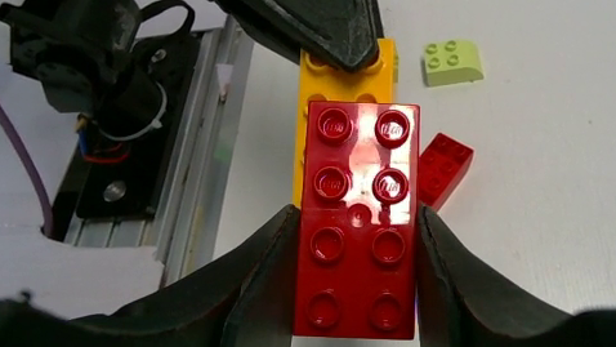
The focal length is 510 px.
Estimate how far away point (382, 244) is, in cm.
13.4
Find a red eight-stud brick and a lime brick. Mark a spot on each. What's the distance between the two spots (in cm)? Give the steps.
Red eight-stud brick: pixel (357, 148), depth ≈ 13.9 cm
Lime brick: pixel (451, 61), depth ≈ 41.6 cm
Difference across the image ≈ 10.3 cm
Depth difference = 41.6 - 13.9 = 27.7 cm
Total distance = sqrt(difference across the image^2 + depth difference^2) = sqrt(10.3^2 + 27.7^2) = 29.6 cm
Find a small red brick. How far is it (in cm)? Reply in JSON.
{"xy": [442, 168], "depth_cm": 36.9}
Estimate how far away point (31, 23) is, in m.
0.327
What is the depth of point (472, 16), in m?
0.469
